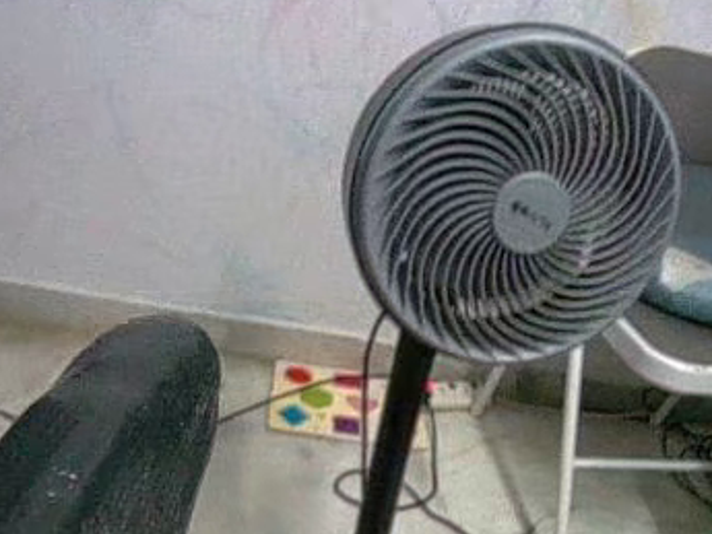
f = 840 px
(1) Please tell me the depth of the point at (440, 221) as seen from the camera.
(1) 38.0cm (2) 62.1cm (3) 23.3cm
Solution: 2
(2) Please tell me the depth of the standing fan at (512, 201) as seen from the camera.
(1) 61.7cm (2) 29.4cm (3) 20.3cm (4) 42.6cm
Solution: 1
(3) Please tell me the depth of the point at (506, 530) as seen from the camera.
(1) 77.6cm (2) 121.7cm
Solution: 2
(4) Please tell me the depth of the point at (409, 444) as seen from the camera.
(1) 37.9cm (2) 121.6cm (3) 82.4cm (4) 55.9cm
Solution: 3
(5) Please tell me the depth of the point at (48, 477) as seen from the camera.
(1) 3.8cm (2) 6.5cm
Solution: 2
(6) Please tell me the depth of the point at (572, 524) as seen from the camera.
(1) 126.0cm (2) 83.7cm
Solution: 1
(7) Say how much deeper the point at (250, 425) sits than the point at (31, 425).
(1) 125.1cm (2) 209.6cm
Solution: 1
